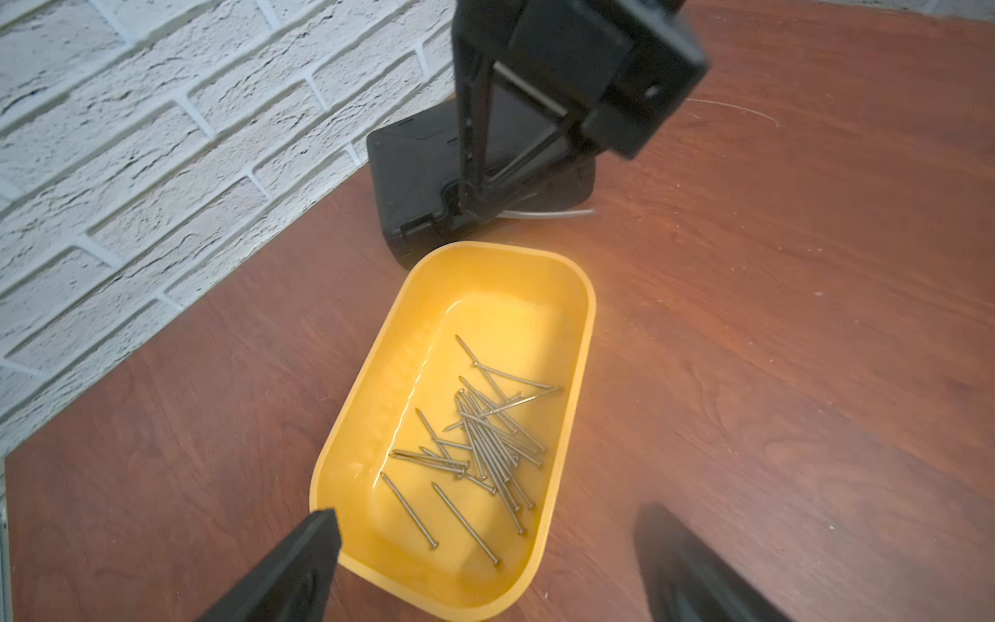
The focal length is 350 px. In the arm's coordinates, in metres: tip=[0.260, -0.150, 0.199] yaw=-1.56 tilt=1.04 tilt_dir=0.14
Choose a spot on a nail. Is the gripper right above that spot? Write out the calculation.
Nail: at (433, 542)
Where the gripper would land: (537, 536)
Error right in the image ≈ -0.085 m
Error up in the image ≈ -0.001 m
Image right, in the arm's axes = (cos(yaw), sin(yaw)) = (cos(-1.56), sin(-1.56)) = (0.011, -1.000)
Image up, in the arm's axes = (-sin(yaw), cos(yaw)) = (1.000, 0.011)
Move = error right · image right + error up · image up = -0.085 · (0.011, -1.000) + (-0.001) · (1.000, 0.011) = (-0.002, 0.085) m
New position = tip + move = (0.260, -0.150) + (-0.002, 0.085) = (0.258, -0.065) m
Length of the move = √((-0.002)² + 0.085²) = 0.085 m
Lined up (within 0.02 m)? 0.085 ≥ 0.02, so no
